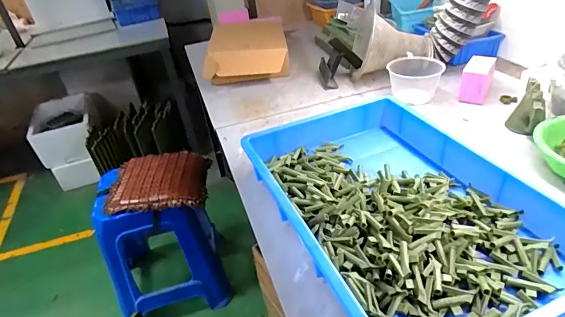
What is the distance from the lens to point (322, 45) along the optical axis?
1427 millimetres

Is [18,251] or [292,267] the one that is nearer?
[292,267]

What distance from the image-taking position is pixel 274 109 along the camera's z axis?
1055 millimetres

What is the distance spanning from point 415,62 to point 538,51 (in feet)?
1.12

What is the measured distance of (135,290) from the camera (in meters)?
1.27

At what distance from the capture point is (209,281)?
1328 millimetres

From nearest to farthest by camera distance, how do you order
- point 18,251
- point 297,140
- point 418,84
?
1. point 297,140
2. point 418,84
3. point 18,251

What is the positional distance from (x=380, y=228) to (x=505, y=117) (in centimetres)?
54.3

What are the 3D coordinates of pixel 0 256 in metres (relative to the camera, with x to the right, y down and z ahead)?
(-1.228, 0.430, 1.666)

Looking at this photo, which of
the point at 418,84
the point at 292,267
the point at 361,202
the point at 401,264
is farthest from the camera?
the point at 418,84

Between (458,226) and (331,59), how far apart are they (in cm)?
69.6

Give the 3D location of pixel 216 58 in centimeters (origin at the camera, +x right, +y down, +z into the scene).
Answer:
(-19.5, -29.7, 112.7)

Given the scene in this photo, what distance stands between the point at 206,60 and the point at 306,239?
2.620ft

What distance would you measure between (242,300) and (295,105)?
773 mm

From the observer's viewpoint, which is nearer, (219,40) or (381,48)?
(381,48)

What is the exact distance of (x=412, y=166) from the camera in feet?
2.56

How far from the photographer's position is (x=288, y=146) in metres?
0.83

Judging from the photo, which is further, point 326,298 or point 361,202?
point 361,202

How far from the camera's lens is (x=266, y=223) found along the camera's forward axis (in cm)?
70.6

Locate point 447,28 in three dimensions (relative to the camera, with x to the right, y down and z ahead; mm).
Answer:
(451, -357, 1045)

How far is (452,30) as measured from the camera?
3.394ft

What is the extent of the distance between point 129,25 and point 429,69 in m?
1.57

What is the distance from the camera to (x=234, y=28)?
51.90 inches
